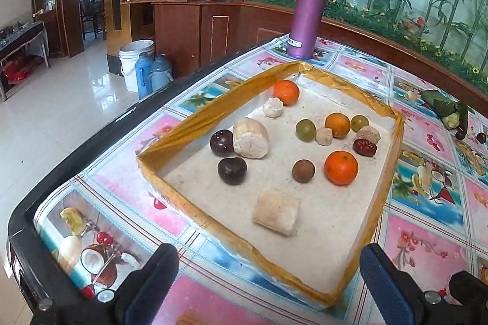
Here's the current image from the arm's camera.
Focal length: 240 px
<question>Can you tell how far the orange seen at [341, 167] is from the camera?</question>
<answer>about 230 millimeters</answer>
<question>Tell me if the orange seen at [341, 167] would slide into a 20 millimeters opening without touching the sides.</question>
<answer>no</answer>
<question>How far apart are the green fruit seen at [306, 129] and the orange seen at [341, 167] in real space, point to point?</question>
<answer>about 72 millimeters</answer>
